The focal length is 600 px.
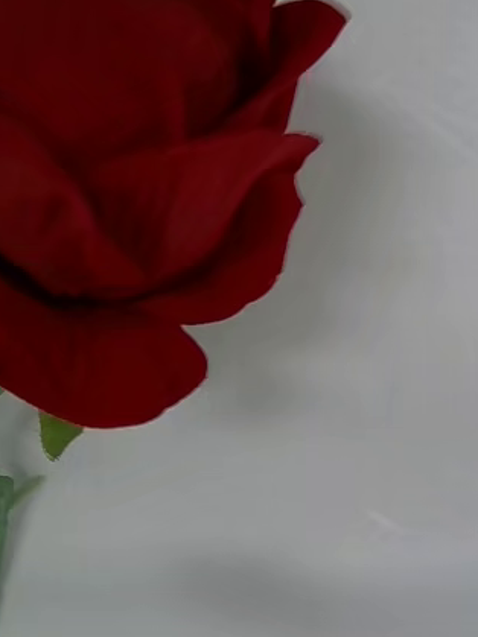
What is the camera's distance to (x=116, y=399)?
0.093m

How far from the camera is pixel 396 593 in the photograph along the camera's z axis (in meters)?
0.180

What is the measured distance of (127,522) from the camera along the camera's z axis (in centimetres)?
17.5

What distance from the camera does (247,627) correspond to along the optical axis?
0.185 meters

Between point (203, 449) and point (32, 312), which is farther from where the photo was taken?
point (203, 449)

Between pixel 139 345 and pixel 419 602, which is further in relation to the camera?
pixel 419 602

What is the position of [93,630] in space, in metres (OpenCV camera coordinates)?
(-0.047, 0.101, 0.188)

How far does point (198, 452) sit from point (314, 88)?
9.9 cm

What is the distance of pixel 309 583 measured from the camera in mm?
179

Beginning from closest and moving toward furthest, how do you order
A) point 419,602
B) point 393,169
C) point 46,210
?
point 46,210
point 393,169
point 419,602

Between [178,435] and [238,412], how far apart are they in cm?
1.8

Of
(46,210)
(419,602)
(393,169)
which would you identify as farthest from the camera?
(419,602)

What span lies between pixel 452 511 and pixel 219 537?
70mm

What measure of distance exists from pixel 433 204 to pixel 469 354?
0.041m

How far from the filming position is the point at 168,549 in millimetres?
178

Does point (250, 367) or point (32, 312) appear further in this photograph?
point (250, 367)

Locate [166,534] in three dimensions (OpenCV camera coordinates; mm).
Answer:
(-22, 65, 176)

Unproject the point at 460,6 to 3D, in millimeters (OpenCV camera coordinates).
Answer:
(49, -68, 133)

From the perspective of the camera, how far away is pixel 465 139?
14.1cm

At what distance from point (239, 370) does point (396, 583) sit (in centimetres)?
8.6

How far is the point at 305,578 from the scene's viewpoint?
0.588ft

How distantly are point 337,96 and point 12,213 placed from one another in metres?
0.085

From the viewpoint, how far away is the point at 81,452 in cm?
16.9
